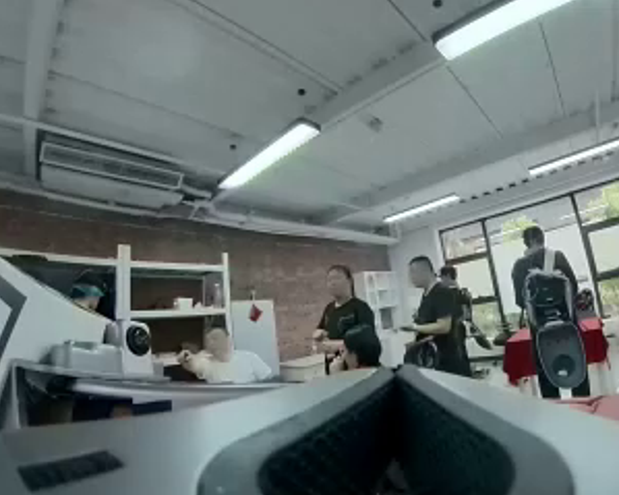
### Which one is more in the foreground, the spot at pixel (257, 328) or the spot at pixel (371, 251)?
the spot at pixel (257, 328)

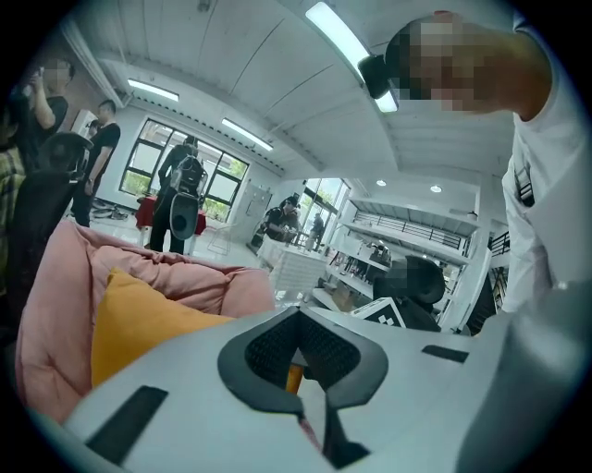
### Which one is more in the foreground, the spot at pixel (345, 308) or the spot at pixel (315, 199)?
the spot at pixel (345, 308)

